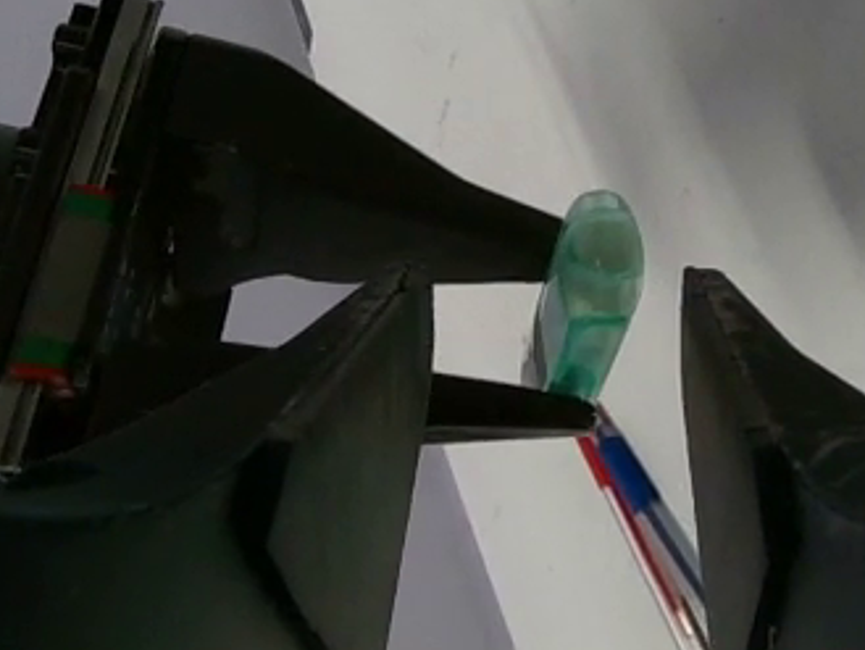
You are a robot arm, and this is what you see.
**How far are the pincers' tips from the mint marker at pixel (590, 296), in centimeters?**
0.7 centimeters

